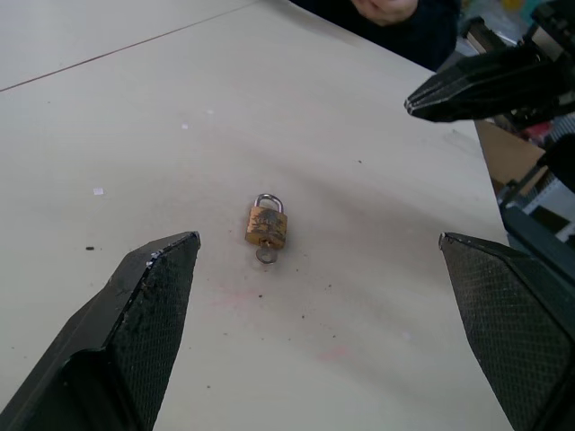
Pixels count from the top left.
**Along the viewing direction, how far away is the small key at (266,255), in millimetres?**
202

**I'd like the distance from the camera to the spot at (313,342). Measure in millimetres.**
172

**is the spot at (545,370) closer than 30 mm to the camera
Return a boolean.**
False

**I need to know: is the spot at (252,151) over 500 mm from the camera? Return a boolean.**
False

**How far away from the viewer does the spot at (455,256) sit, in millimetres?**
96

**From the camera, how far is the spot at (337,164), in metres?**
0.299

